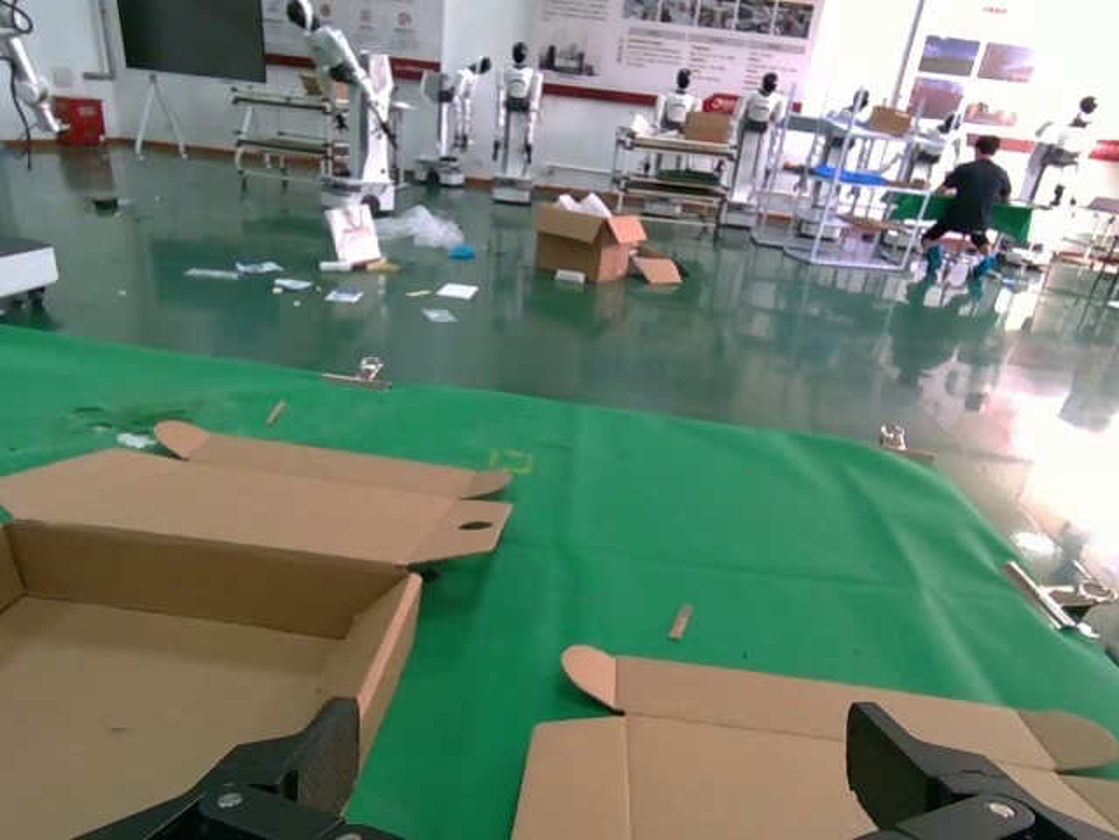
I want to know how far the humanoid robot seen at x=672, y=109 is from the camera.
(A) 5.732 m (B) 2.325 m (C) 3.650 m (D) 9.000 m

(A)

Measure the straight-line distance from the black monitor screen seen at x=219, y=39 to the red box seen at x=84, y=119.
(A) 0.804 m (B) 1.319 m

(B)

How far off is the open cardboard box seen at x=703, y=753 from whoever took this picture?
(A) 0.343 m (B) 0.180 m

(A)

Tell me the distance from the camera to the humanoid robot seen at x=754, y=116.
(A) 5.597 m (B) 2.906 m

(A)

